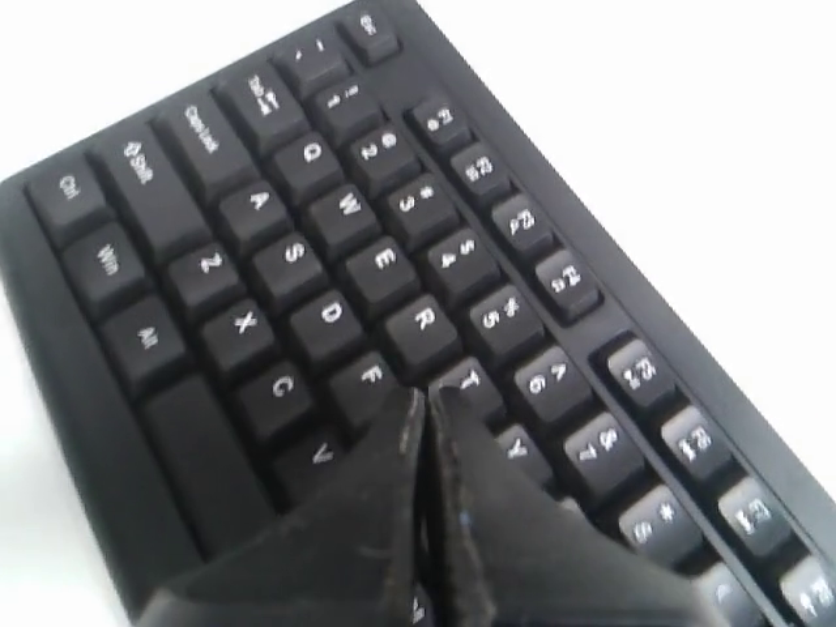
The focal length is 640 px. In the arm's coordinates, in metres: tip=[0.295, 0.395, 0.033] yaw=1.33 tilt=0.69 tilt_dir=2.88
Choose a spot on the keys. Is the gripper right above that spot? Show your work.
Keys: at (333, 315)
Going straight down, the gripper lands at: (419, 475)
Offset right in the image ≈ -0.021 m
Offset up in the image ≈ 0.037 m
Image right, in the arm's axes = (cos(yaw), sin(yaw)) = (cos(1.33), sin(1.33)) = (0.238, 0.971)
Image up, in the arm's axes = (-sin(yaw), cos(yaw)) = (-0.971, 0.238)
Move = offset right · image right + offset up · image up = -0.021 · (0.238, 0.971) + 0.037 · (-0.971, 0.238) = (-0.041, -0.012) m
Target = tip + move = (0.295, 0.395) + (-0.041, -0.012) = (0.254, 0.383) m
Length of the move = √((-0.041)² + (-0.012)²) = 0.043 m
Lined up (within 0.02 m)? 0.043 ≥ 0.02, so no
